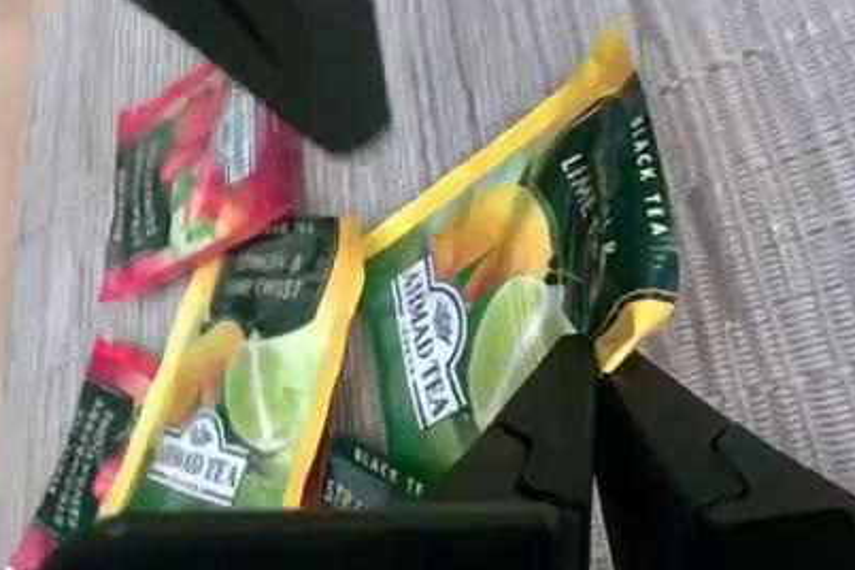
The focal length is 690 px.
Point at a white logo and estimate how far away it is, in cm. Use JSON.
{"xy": [428, 307], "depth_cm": 14.0}
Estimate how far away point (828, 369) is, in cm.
10.1
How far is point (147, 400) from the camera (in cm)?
17.8
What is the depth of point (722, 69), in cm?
12.1
